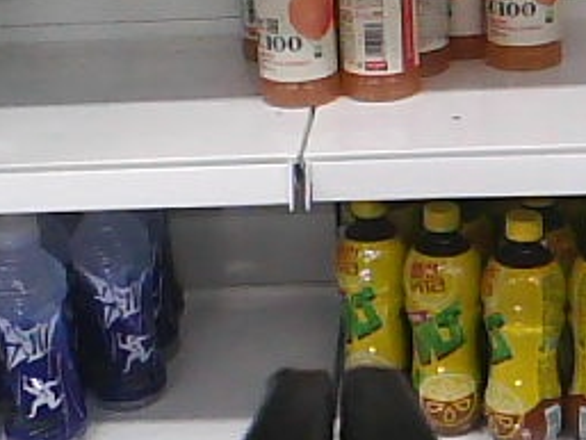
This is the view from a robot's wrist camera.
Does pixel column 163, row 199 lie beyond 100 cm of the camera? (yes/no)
no
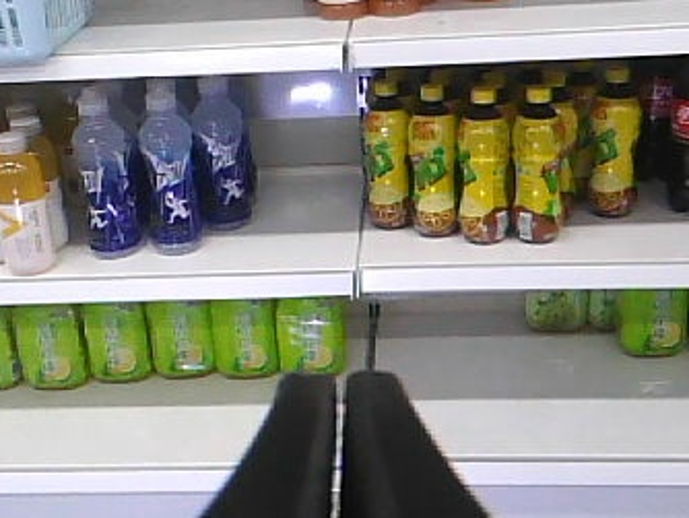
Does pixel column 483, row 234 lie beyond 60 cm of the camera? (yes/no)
yes
